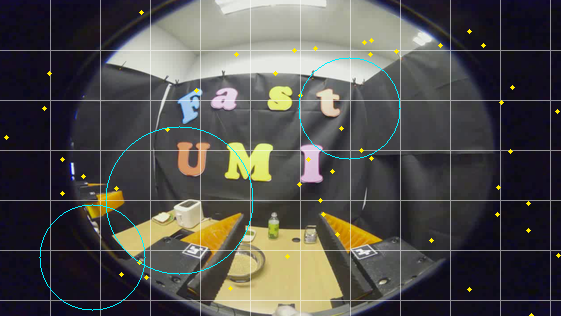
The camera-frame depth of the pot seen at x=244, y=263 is 49 centimeters.
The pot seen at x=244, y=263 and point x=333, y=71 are 182 centimeters apart.
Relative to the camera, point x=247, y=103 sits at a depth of 109 centimeters.
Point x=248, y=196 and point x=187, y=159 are 64 centimeters apart.
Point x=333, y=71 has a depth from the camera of 111 centimeters.
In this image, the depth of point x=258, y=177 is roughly 105 centimeters.
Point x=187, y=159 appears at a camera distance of 103 centimeters.
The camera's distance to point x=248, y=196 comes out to 103 centimeters.
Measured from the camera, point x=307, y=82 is 110 centimeters away.
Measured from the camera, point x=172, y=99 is 106 centimeters away.
